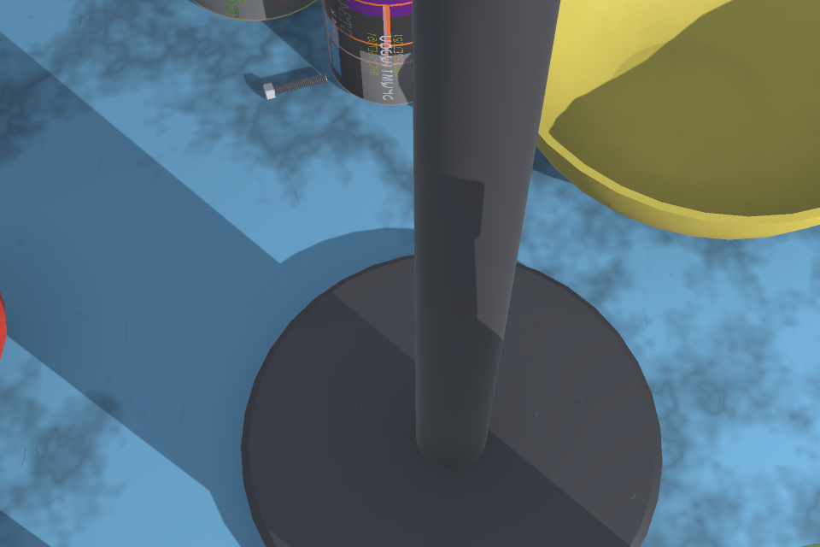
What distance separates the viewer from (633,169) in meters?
0.438

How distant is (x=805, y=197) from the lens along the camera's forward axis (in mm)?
416

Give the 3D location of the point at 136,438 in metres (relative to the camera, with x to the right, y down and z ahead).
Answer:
(-0.096, 0.058, 0.396)

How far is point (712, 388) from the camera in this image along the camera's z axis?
1.320ft

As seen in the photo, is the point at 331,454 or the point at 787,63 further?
the point at 787,63

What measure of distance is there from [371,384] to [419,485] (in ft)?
0.130

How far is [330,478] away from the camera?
374mm

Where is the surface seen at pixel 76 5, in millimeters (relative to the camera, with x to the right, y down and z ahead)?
(-143, -114, 482)

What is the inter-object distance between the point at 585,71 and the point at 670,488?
172mm

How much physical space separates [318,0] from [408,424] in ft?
0.653

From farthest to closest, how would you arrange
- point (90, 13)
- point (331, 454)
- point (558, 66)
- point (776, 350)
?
point (90, 13), point (558, 66), point (776, 350), point (331, 454)

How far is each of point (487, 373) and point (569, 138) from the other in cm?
15.7

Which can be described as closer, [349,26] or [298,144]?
[349,26]

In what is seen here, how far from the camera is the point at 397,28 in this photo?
410 mm

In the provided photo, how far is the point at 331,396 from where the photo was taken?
38.7 cm

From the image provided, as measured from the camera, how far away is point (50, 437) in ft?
1.300

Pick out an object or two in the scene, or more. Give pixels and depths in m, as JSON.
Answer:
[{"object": "bolt", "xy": [292, 85], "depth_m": 0.457}]

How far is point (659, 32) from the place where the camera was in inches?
18.39
